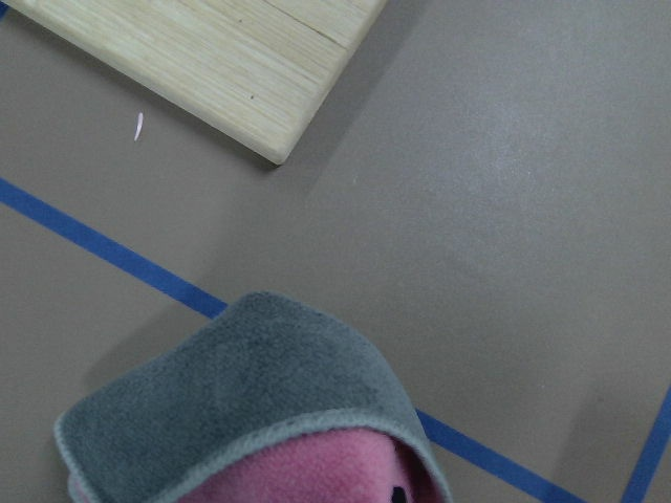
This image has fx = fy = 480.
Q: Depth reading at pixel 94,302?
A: The depth is 0.231 m.
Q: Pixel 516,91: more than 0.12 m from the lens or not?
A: Yes
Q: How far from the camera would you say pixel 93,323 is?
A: 0.230 m or so.
